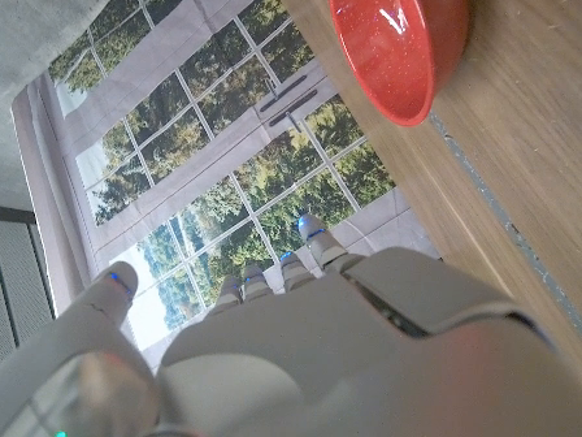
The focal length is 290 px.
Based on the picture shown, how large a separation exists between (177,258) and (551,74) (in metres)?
0.66

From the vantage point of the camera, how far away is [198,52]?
757mm

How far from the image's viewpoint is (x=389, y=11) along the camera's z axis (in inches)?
11.77

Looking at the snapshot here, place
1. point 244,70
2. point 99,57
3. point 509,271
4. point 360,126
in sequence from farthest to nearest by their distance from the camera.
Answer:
point 99,57
point 244,70
point 360,126
point 509,271

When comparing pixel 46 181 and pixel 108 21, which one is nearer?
pixel 46 181

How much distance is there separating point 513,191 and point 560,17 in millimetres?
149

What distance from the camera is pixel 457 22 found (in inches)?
8.88

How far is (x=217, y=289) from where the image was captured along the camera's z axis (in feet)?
2.11

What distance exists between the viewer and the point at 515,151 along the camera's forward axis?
277 millimetres

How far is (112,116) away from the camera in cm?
78.7

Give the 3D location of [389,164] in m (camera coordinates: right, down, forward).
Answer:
(0.183, -0.094, 0.600)

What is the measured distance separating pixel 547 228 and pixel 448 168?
12.4cm

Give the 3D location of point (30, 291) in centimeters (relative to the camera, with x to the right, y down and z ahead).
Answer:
(-126.0, 32.6, 122.5)

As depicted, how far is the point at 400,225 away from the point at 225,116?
0.46 meters

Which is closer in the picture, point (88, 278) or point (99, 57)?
point (88, 278)

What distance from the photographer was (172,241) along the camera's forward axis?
0.68m

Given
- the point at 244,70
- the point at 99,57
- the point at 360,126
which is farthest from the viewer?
the point at 99,57

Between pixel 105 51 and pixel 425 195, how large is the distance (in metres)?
0.95

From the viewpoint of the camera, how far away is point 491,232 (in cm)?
37.8

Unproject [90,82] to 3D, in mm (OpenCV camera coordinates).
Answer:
(-618, -384, 826)

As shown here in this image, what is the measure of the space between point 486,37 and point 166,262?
2.157 feet

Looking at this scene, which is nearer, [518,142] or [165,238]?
[518,142]

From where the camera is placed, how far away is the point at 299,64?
0.70 meters
